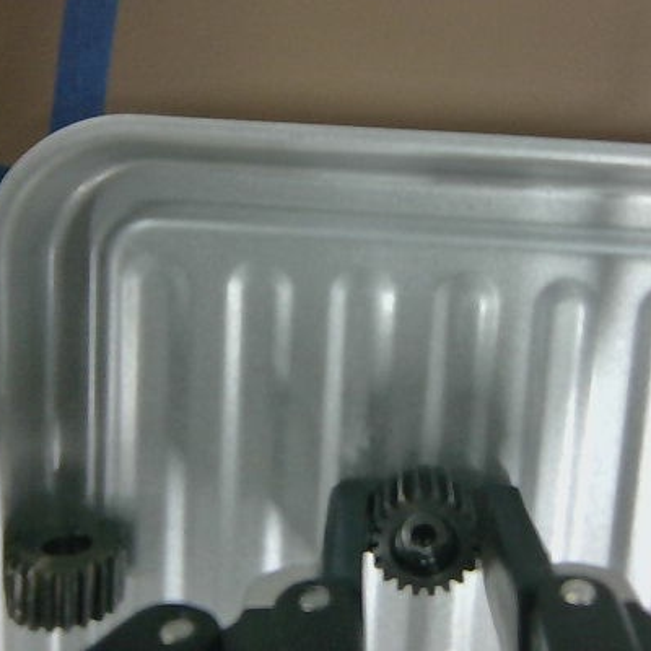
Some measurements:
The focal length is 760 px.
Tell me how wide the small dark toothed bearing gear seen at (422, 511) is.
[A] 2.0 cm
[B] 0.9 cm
[A] 2.0 cm
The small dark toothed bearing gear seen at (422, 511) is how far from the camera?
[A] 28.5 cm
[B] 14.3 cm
[B] 14.3 cm
